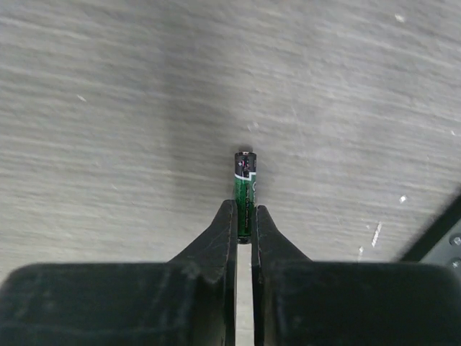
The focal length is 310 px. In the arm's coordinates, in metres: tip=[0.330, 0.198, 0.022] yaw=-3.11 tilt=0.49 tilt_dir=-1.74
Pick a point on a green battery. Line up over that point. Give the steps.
Green battery: at (245, 158)
Going straight down, the gripper lands at: (244, 200)
Error right in the picture ≈ 0.000 m
Error up in the picture ≈ 0.024 m
Picture right, in the arm's axes = (cos(yaw), sin(yaw)) = (cos(-3.11), sin(-3.11)) = (-1.000, -0.032)
Picture up, in the arm's axes = (-sin(yaw), cos(yaw)) = (0.032, -1.000)
Move = error right × picture right + error up × picture up = 0.000 × (-1.000, -0.032) + 0.024 × (0.032, -1.000) = (0.001, -0.024) m
Target = tip + move = (0.330, 0.198) + (0.001, -0.024) = (0.331, 0.174) m
Length of the move = √(0.001² + (-0.024)²) = 0.024 m
Lined up already (within 0.02 m)? 0.024 ≥ 0.02, so no
